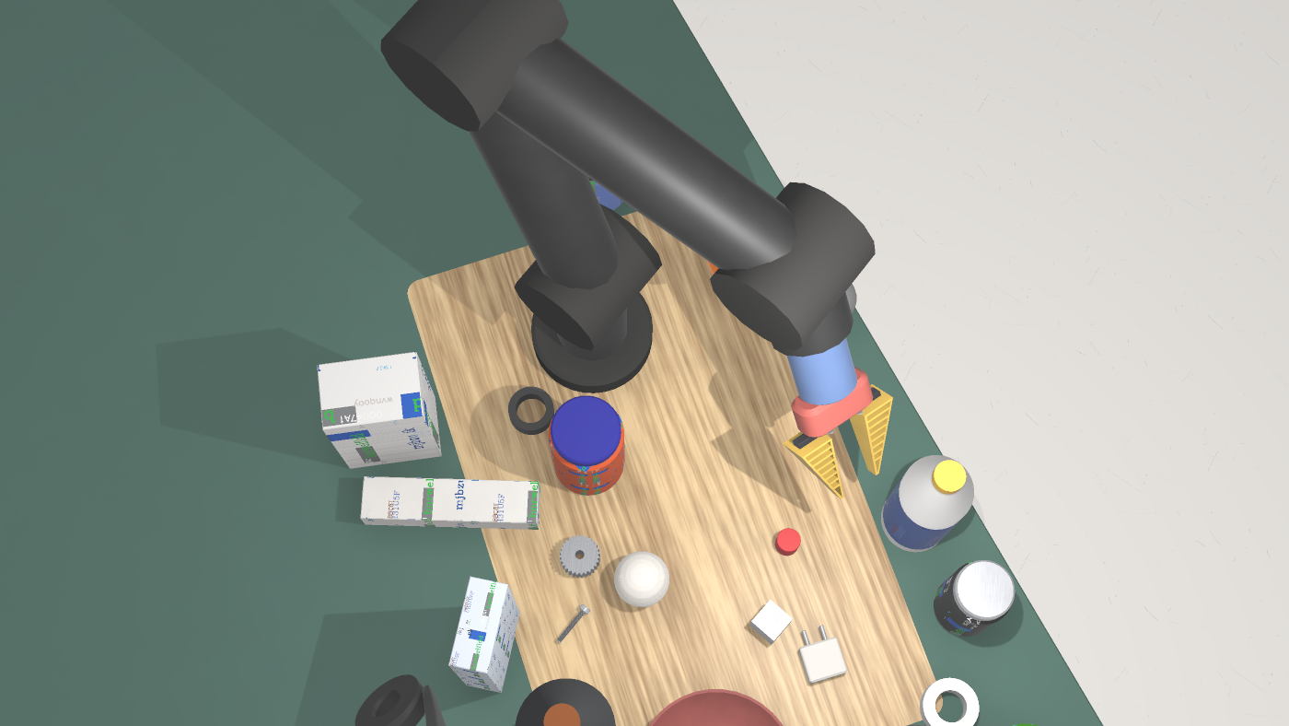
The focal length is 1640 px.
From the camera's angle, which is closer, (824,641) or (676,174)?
(676,174)

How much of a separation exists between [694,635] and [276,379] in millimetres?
524

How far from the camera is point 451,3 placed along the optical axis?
1.213m

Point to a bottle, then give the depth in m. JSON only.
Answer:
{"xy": [927, 503], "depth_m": 1.560}

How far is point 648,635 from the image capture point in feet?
5.518

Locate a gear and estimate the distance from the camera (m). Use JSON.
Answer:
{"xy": [576, 549], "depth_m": 1.685}

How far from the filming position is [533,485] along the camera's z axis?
169.1 cm

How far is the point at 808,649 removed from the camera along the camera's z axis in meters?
1.664

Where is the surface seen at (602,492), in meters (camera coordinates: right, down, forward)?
(-0.044, 0.136, 1.718)

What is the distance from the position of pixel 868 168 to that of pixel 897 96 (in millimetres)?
135

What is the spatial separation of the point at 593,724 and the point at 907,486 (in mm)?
398

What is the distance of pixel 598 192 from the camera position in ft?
5.733

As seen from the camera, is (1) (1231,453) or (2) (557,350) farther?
(1) (1231,453)

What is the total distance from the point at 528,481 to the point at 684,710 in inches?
11.09

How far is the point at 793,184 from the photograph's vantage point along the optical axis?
1.410 metres

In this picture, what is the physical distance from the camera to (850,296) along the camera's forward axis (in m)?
1.740

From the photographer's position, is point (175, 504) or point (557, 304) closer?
point (557, 304)

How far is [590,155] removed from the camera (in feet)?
4.232

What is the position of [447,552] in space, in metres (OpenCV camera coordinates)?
(-0.205, 0.197, 1.706)
